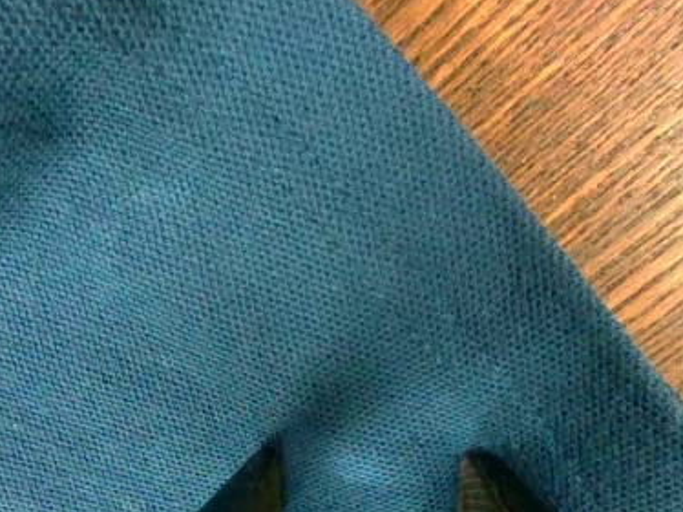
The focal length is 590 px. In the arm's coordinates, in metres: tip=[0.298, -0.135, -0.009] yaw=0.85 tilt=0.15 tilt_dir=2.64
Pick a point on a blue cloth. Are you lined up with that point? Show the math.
Blue cloth: at (179, 245)
Where the gripper would land: (386, 478)
Gap right in the picture ≈ -0.032 m
Gap up in the picture ≈ 0.037 m
Picture right, in the arm's axes = (cos(yaw), sin(yaw)) = (cos(0.85), sin(0.85)) = (0.660, 0.751)
Picture up, in the arm's axes = (-sin(yaw), cos(yaw)) = (-0.751, 0.660)
Move = gap right · picture right + gap up · picture up = -0.032 · (0.660, 0.751) + 0.037 · (-0.751, 0.660) = (-0.049, 0.000) m
Target = tip + move = (0.298, -0.135) + (-0.049, 0.000) = (0.249, -0.135) m
Distance to move = √((-0.049)² + 0.000²) = 0.049 m
Lined up (within 0.02 m)? 0.049 ≥ 0.02, so no
